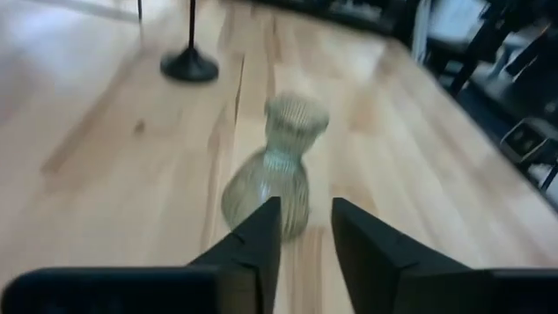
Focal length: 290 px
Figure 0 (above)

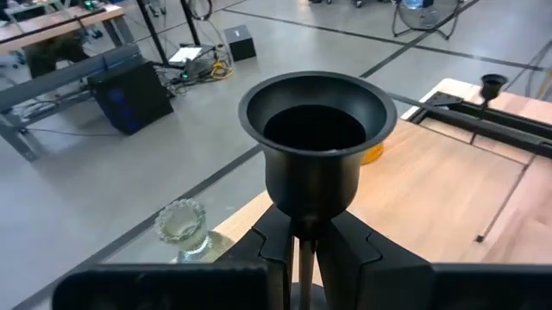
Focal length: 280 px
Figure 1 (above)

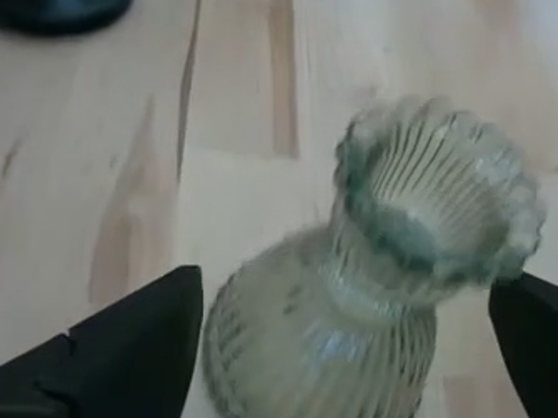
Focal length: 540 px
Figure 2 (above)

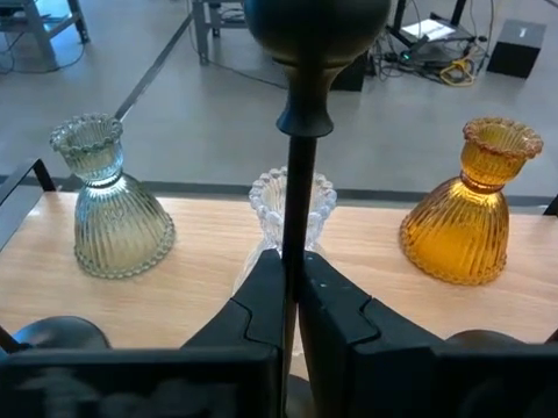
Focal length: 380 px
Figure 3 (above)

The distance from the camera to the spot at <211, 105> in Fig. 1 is 250.1cm.
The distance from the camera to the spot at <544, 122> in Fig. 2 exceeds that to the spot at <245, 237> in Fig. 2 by 7.3cm.
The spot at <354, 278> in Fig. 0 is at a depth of 8.3cm.
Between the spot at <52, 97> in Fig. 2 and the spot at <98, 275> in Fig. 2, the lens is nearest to the spot at <98, 275> in Fig. 2.
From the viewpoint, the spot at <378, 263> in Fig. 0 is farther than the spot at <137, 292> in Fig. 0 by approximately 3.0cm.
